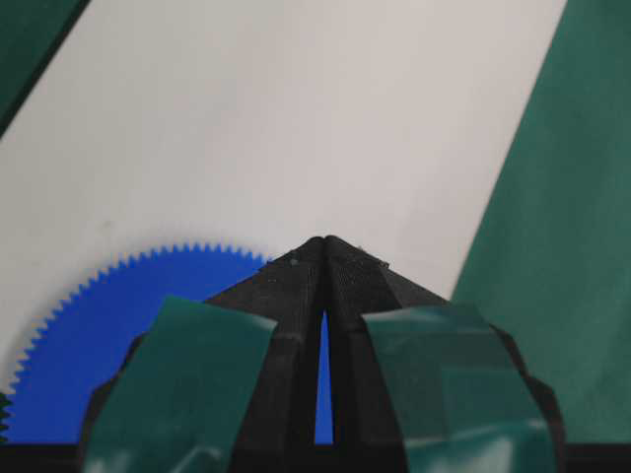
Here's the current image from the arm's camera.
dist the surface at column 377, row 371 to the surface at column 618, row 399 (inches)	11.0
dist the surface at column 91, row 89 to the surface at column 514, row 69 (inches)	8.8
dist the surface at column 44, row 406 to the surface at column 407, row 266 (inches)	6.9
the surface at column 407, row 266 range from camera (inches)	12.1
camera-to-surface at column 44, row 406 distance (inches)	10.4
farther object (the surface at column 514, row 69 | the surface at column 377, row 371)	surface at column 514, row 69
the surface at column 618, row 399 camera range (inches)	12.1
